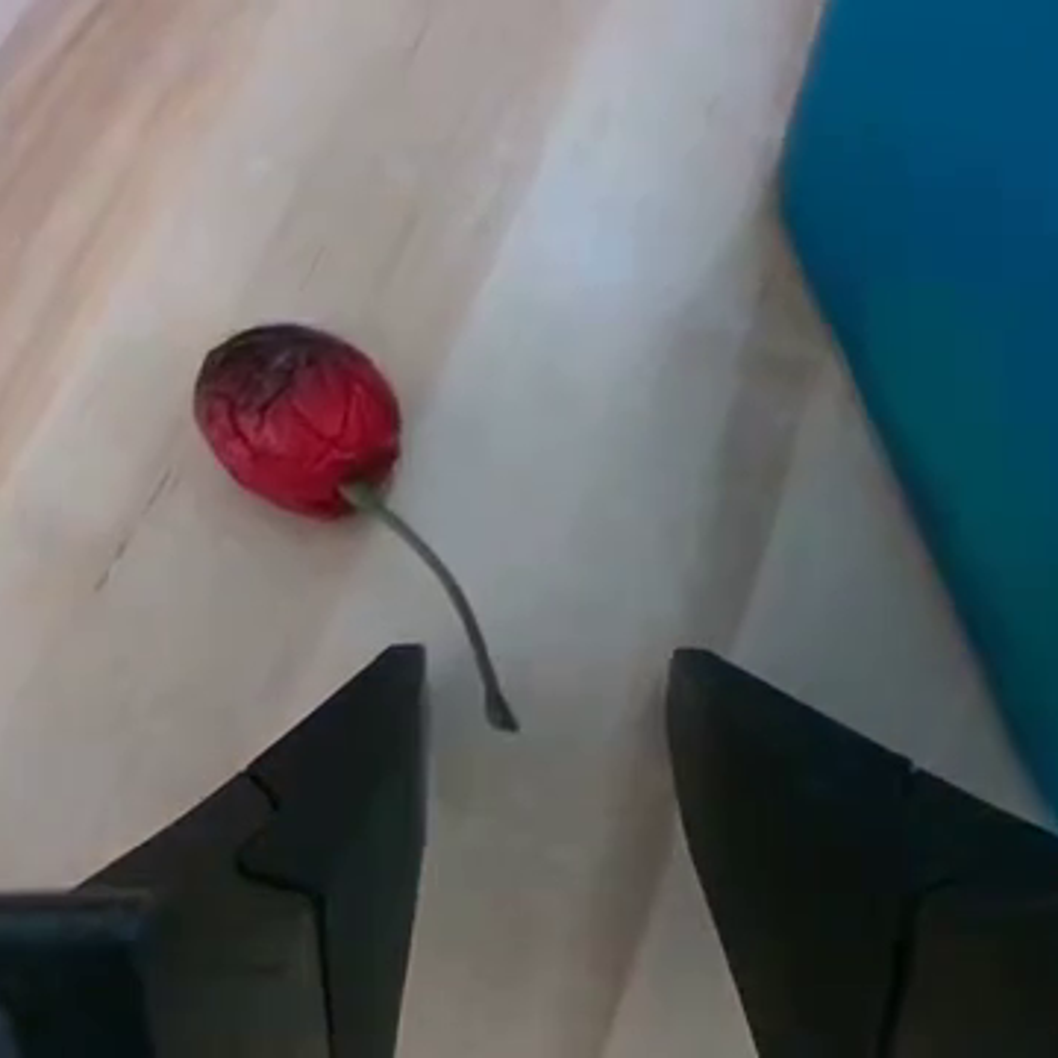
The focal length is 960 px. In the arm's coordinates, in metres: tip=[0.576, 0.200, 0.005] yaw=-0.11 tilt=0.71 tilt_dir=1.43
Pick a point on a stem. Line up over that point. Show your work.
Stem: pixel (357, 495)
Where the gripper would land: (568, 689)
Gap right in the image ~ -0.024 m
Gap up in the image ~ 0.020 m
Image right, in the arm's axes = (cos(yaw), sin(yaw)) = (cos(-0.11), sin(-0.11)) = (0.994, -0.110)
Image up, in the arm's axes = (-sin(yaw), cos(yaw)) = (0.110, 0.994)
Move = gap right * image right + gap up * image up = -0.024 * (0.994, -0.110) + 0.020 * (0.110, 0.994) = (-0.022, 0.023) m
Goal = tip + move = (0.576, 0.200) + (-0.022, 0.023) = (0.554, 0.223) m
Distance to move = sqrt((-0.022)**2 + 0.023**2) = 0.032 m
Lined up before moving (within 0.02 m)? 0.032 >= 0.02, so no
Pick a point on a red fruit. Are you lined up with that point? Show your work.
Red fruit: pixel (298, 409)
Where the gripper would land: (568, 689)
Gap right in the image ~ -0.030 m
Gap up in the image ~ 0.028 m
Image right, in the arm's axes = (cos(yaw), sin(yaw)) = (cos(-0.11), sin(-0.11)) = (0.994, -0.110)
Image up, in the arm's axes = (-sin(yaw), cos(yaw)) = (0.110, 0.994)
Move = gap right * image right + gap up * image up = -0.030 * (0.994, -0.110) + 0.028 * (0.110, 0.994) = (-0.027, 0.031) m
Goal = tip + move = (0.576, 0.200) + (-0.027, 0.031) = (0.549, 0.231) m
Distance to move = sqrt((-0.027)**2 + 0.031**2) = 0.041 m
Lined up (within 0.02 m)? 0.041 >= 0.02, so no
